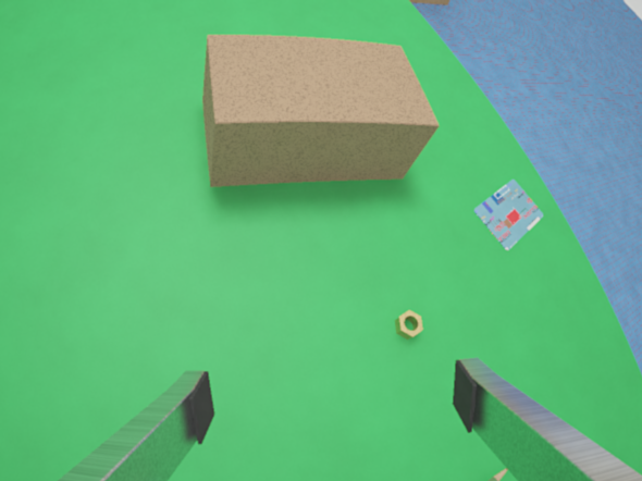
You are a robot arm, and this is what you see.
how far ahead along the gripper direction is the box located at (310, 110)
7.1 in
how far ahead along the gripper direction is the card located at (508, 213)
11.3 in
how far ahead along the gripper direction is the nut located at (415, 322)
7.2 in
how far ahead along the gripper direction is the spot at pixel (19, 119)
8.1 in
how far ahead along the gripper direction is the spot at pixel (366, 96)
8.1 in
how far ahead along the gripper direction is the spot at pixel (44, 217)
6.3 in
